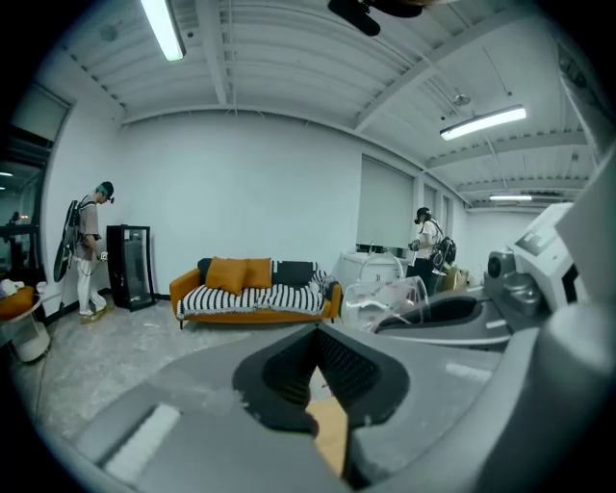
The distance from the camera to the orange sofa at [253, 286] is 152 centimeters.
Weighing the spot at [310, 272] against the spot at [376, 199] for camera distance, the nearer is the spot at [310, 272].
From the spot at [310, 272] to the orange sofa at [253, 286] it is 74 centimeters.
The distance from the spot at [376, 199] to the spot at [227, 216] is 236 centimeters.
